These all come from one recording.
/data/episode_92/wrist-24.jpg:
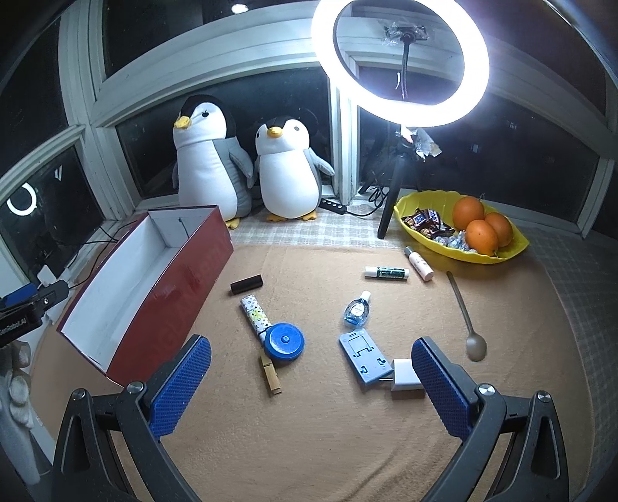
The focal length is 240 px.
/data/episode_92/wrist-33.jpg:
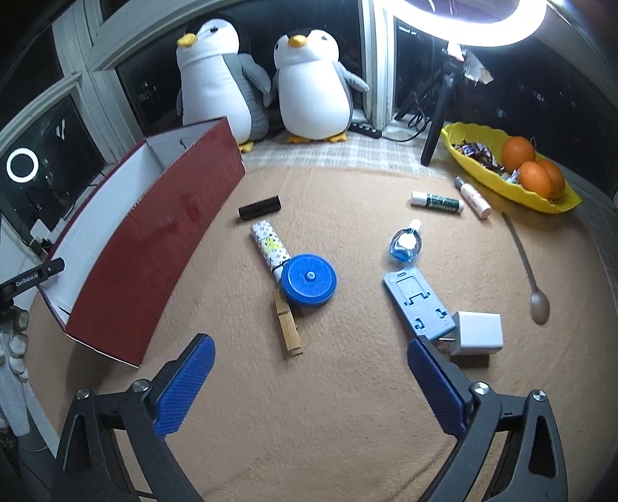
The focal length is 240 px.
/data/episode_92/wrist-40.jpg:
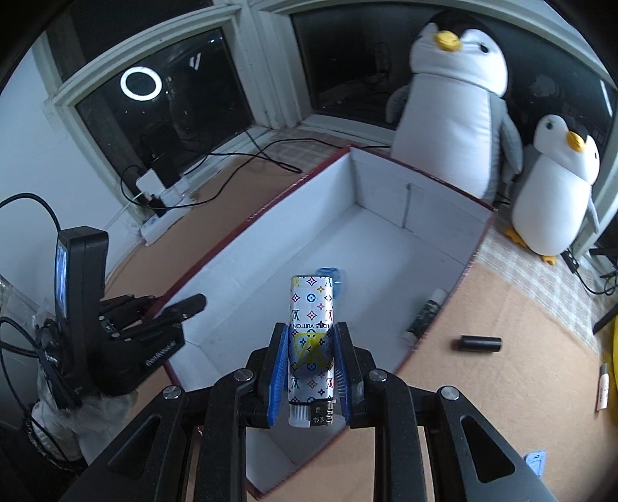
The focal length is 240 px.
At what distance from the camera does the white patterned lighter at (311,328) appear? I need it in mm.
115 millimeters
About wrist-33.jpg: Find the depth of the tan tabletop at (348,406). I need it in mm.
165 millimeters
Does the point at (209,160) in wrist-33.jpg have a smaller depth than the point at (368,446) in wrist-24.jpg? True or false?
false
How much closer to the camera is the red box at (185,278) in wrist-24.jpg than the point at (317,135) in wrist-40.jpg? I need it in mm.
191 millimeters
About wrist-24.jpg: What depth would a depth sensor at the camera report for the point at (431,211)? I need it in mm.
433 millimeters
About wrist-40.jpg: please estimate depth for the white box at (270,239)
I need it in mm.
265 millimeters
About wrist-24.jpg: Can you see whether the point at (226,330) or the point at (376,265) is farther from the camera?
the point at (376,265)
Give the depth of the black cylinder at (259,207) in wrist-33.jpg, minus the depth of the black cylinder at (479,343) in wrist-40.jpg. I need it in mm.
81 millimeters
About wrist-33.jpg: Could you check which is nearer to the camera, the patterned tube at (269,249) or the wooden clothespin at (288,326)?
the wooden clothespin
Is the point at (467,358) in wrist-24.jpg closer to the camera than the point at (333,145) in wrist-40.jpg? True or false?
true
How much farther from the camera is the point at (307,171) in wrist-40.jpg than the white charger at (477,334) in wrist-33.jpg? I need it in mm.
268 millimeters
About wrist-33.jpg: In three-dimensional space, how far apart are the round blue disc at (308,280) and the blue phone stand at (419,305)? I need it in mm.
102 millimeters
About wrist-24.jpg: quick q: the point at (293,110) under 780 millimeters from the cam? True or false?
true
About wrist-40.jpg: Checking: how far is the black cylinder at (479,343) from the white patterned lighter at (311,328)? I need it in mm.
204 millimeters
